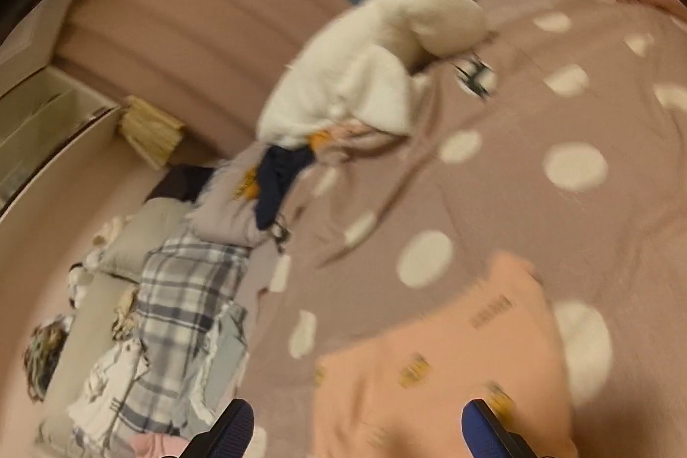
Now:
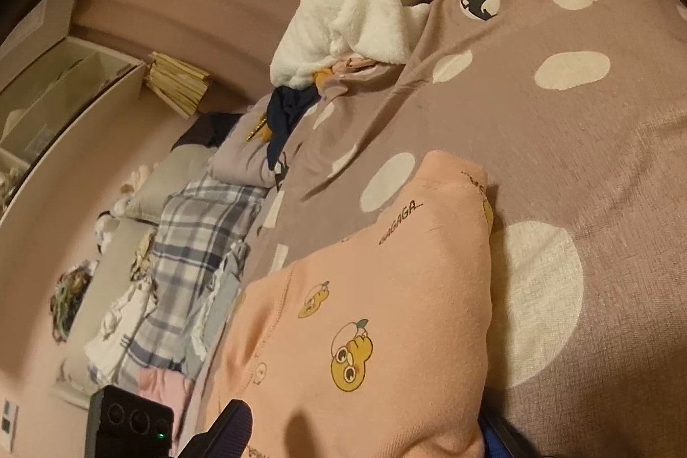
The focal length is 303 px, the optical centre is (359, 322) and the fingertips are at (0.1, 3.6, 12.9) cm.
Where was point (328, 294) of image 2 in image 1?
[431, 368]
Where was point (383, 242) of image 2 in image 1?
[480, 327]
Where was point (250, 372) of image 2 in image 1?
[366, 439]
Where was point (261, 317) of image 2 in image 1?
[359, 388]
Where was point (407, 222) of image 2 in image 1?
[506, 315]
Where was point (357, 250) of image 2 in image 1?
[447, 331]
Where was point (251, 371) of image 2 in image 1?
[366, 437]
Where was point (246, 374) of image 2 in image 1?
[360, 441]
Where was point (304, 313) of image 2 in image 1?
[410, 384]
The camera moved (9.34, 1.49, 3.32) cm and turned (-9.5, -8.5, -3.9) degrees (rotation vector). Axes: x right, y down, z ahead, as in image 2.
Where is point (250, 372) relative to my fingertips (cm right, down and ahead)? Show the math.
Same point in image 1: (366, 439)
Lens distortion: small
Corrected for the turn = (366, 439) rotated by (9.5, 8.5, 3.9) degrees = (404, 387)
Shift in x = 404 − 250 = 154 px
Pixels from centre = 404 − 359 = 45 px
Depth = (focal length × move right − pixels from centre × move ahead) / shift = (303 × 9.34 − 45 × 3.32) / 154 = (2830.02 − 149.4) / 154 = 2680.62 / 154 = 17.4 cm
Right of the camera ≈ -6.6 cm
Down from the camera ≈ 3.1 cm
From the fingertips = (right, down, depth) − fingertips = (-6.6, 3.1, 17.4) − (0.1, 3.6, 12.9) = (-6.7, -0.5, 4.5) cm
Is that point where the fingertips would close? no
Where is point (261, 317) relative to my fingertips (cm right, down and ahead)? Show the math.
Same point in image 1: (359, 388)
Lens distortion: small
Corrected for the turn = (359, 388) rotated by (9.5, 8.5, 3.9) degrees = (401, 338)
Shift in x = 401 − 261 = 140 px
Pixels from centre = 401 − 359 = 42 px
Depth = (focal length × move right − pixels from centre × move ahead) / shift = (303 × 9.34 − 42 × 3.32) / 140 = (2830.02 − 139.44) / 140 = 2690.58 / 140 = 19.2 cm
Right of the camera ≈ -6.5 cm
Down from the camera ≈ -0.3 cm
From the fingertips = (right, down, depth) − fingertips = (-6.5, -0.3, 19.2) − (0.1, 3.6, 12.9) = (-6.6, -3.9, 6.3) cm
Is that point where the fingertips would close? no
